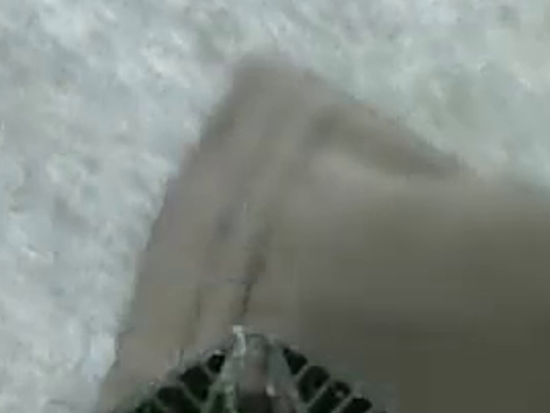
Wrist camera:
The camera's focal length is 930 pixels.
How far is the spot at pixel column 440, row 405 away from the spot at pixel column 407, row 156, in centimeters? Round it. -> around 4cm
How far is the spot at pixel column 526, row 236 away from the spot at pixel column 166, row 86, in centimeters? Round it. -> around 6cm
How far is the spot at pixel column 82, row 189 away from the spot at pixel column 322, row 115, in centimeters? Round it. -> around 4cm
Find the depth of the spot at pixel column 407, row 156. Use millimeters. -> around 152mm
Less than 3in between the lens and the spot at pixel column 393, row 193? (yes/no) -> no
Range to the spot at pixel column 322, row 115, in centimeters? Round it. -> around 15cm
